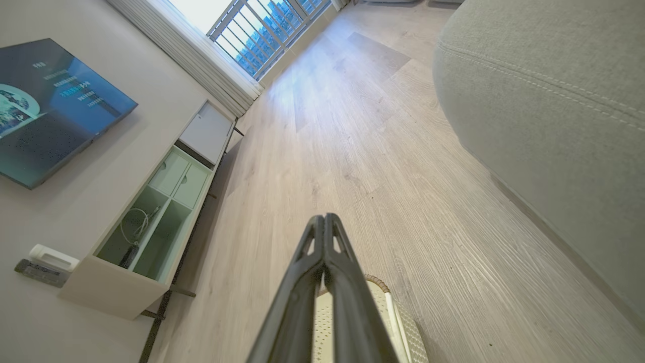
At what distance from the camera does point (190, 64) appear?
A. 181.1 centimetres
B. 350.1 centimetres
B. 350.1 centimetres
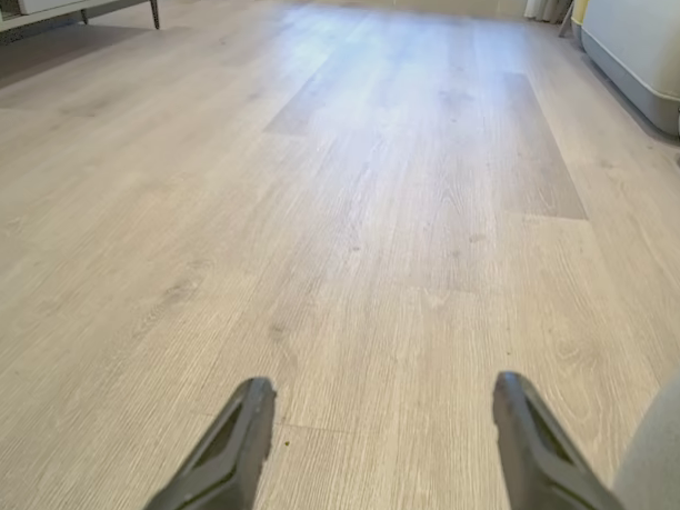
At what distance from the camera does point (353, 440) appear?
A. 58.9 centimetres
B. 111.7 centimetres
A. 58.9 centimetres
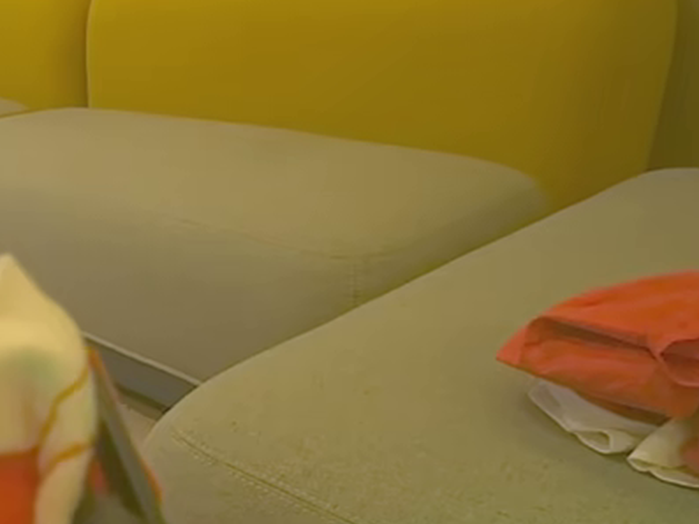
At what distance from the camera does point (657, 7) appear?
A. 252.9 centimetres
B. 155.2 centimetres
B. 155.2 centimetres
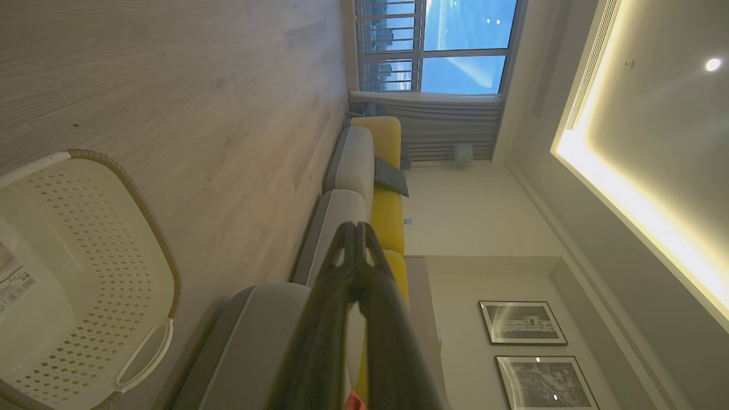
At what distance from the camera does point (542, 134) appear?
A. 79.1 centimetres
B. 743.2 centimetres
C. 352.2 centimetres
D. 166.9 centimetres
C. 352.2 centimetres
